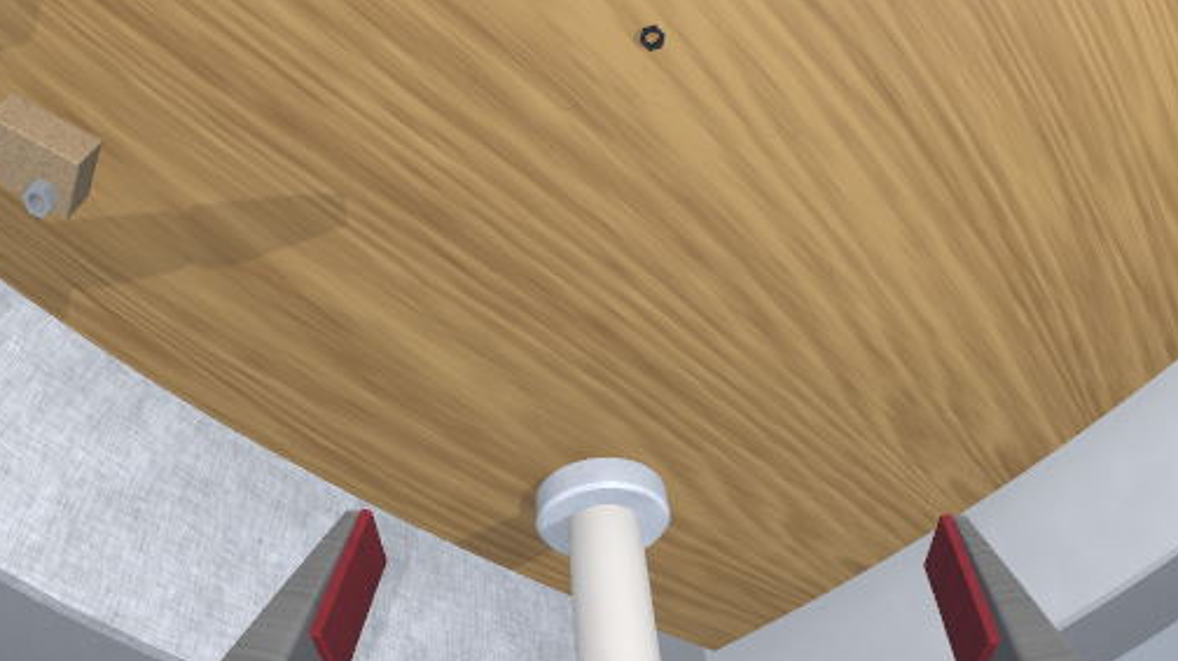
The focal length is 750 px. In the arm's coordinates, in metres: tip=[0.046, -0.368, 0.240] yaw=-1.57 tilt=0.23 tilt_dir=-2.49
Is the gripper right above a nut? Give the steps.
Nut: pixel (653, 45)
Going straight down, the gripper lands at: (582, 68)
Gap right in the picture ≈ 0.031 m
Gap up in the picture ≈ 0.011 m
Picture right, in the arm's axes = (cos(yaw), sin(yaw)) = (cos(-1.57), sin(-1.57)) = (0.001, -1.000)
Picture up, in the arm's axes = (-sin(yaw), cos(yaw)) = (1.000, 0.001)
Move = gap right · picture right + gap up · picture up = 0.031 · (0.001, -1.000) + 0.011 · (1.000, 0.001) = (0.011, -0.031) m
Goal = tip + move = (0.046, -0.368) + (0.011, -0.031) = (0.057, -0.399) m
Distance to move = √(0.011² + (-0.031)²) = 0.033 m
Lined up (within 0.02 m)? 0.033 ≥ 0.02, so no
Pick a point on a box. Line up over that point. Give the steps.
Box: pixel (38, 152)
Going straight down, the gripper lands at: (582, 68)
Gap right in the picture ≈ -0.263 m
Gap up in the picture ≈ 0.008 m (measured parallel to the ground, though from here the point appears below the landing spot)
Picture right, in the arm's axes = (cos(yaw), sin(yaw)) = (cos(-1.57), sin(-1.57)) = (0.001, -1.000)
Picture up, in the arm's axes = (-sin(yaw), cos(yaw)) = (1.000, 0.001)
Move = gap right · picture right + gap up · picture up = -0.263 · (0.001, -1.000) + 0.008 · (1.000, 0.001) = (0.008, 0.263) m
Goal = tip + move = (0.046, -0.368) + (0.008, 0.263) = (0.054, -0.105) m
Distance to move = √(0.008² + 0.263²) = 0.263 m
Lined up before the move (within 0.02 m)? 0.263 ≥ 0.02, so no
